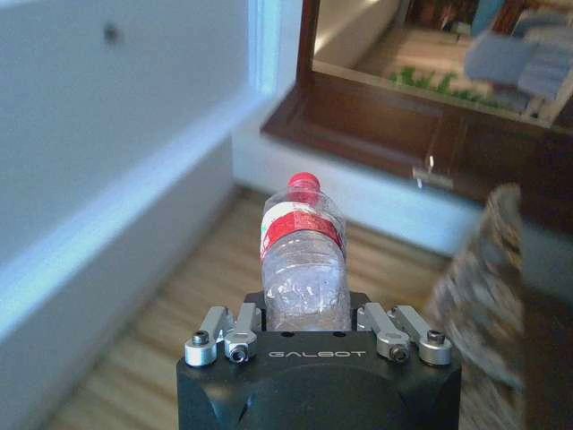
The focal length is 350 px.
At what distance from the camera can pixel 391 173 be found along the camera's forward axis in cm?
186.8

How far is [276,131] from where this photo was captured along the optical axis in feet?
6.569

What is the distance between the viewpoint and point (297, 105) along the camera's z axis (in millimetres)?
2090

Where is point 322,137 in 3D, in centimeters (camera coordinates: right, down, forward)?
(19.7, -46.0, 200.0)

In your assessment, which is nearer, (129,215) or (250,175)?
(129,215)

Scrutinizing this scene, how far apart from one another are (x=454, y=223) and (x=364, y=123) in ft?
2.435

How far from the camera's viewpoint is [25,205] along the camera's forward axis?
4.127 ft

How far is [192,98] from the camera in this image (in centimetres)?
192.8

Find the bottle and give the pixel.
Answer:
(303, 261)

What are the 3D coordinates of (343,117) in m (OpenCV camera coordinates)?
(0.323, -0.588, 2.054)

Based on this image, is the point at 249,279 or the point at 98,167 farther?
the point at 249,279

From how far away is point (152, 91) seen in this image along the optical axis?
1.638 meters

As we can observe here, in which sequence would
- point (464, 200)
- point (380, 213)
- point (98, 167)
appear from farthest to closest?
1. point (380, 213)
2. point (464, 200)
3. point (98, 167)

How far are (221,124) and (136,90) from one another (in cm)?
60.3

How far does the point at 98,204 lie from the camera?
5.030ft

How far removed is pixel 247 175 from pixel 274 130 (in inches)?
15.95

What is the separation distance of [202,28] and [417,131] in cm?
125.2

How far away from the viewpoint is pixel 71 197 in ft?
4.693
